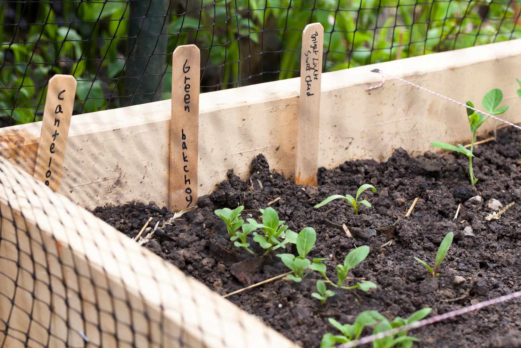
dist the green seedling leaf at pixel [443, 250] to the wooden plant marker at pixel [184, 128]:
205 mm
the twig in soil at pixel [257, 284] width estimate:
2 mm
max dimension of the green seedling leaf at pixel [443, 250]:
29 mm
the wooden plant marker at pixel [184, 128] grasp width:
19 mm
